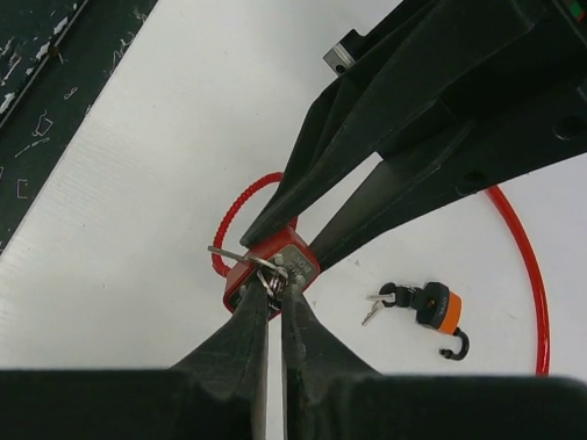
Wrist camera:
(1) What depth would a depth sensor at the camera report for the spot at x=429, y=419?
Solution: 3.2 centimetres
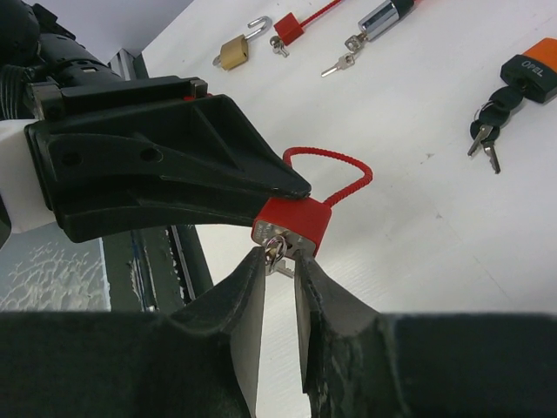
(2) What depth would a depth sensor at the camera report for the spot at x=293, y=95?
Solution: 42.9 centimetres
